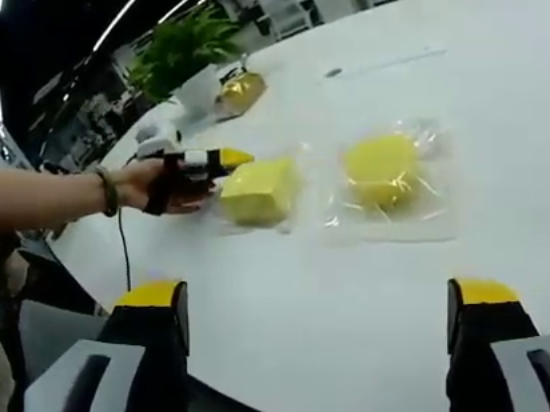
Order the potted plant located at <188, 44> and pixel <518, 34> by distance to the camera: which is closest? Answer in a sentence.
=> That's pixel <518, 34>.
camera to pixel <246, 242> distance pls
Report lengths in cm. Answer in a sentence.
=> It's about 35.1 centimeters away.
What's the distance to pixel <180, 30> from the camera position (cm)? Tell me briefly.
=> 67.0 centimeters.
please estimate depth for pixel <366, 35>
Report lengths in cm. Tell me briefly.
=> Roughly 64.5 centimeters.
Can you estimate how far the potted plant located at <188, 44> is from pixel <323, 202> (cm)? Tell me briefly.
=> roughly 66.1 centimeters
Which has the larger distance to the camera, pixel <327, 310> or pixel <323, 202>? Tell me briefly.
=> pixel <323, 202>
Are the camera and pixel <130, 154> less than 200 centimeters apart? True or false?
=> true
